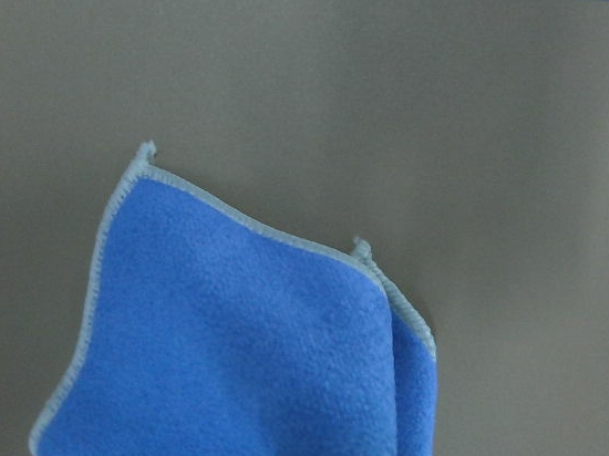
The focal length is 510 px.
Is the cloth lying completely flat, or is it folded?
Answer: Folded over
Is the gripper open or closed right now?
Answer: Can't tell, no gripper is visible
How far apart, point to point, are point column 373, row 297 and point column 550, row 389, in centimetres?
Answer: 8.8cm
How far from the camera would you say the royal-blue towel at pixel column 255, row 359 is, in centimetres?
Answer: 17.5cm
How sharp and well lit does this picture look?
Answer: The picture is a little soft and rather dimly lit.
